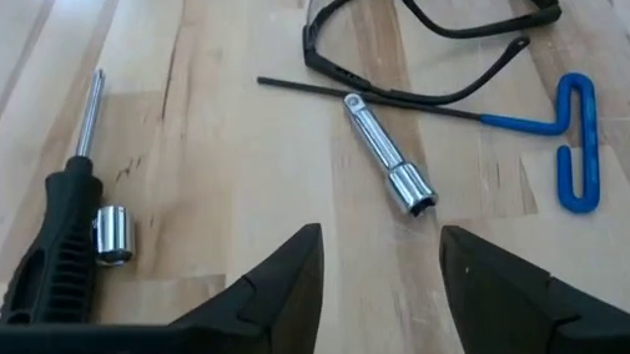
Is it untrue that the black-handled screwdriver located at (56, 254) is not left of the blue T-handle key located at (589, 142)?
Answer: yes
Of the black-handled screwdriver located at (56, 254) or the blue T-handle key located at (589, 142), which would a right-moving sweep hit last?
Answer: the blue T-handle key
Which side edge of the image, left or right, would the small silver socket located at (112, 234) reach if pushed sideways along the longest route out?
Answer: right
